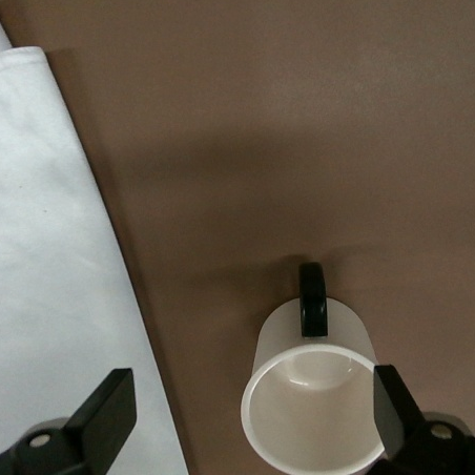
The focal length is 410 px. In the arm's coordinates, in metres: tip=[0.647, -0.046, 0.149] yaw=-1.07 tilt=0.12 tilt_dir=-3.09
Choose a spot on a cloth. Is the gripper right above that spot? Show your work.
Cloth: at (42, 317)
Going straight down, the gripper lands at: (276, 258)
Offset right in the image ≈ -0.192 m
Offset up in the image ≈ -0.051 m
Image right, in the arm's axes = (cos(yaw), sin(yaw)) = (cos(-1.07), sin(-1.07)) = (0.480, -0.877)
Image up, in the arm's axes = (-sin(yaw), cos(yaw)) = (0.877, 0.480)
Move = offset right × image right + offset up × image up = -0.192 × (0.480, -0.877) + (-0.051) × (0.877, 0.480) = (-0.137, 0.144) m
Target = tip + move = (0.647, -0.046) + (-0.137, 0.144) = (0.510, 0.098) m
Distance to move = √((-0.137)² + 0.144²) = 0.199 m
Lined up (within 0.02 m)? 0.199 ≥ 0.02, so no
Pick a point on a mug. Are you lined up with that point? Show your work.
Mug: at (306, 411)
Going straight down, the gripper lands at: (276, 258)
Offset right in the image ≈ 0.022 m
Offset up in the image ≈ -0.119 m
Image right, in the arm's axes = (cos(yaw), sin(yaw)) = (cos(-1.07), sin(-1.07)) = (0.480, -0.877)
Image up, in the arm's axes = (-sin(yaw), cos(yaw)) = (0.877, 0.480)
Move = offset right × image right + offset up × image up = 0.022 × (0.480, -0.877) + (-0.119) × (0.877, 0.480) = (-0.094, -0.076) m
Target = tip + move = (0.647, -0.046) + (-0.094, -0.076) = (0.553, -0.122) m
Distance to move = √((-0.094)² + (-0.076)²) = 0.121 m
Lined up (within 0.02 m)? 0.121 ≥ 0.02, so no
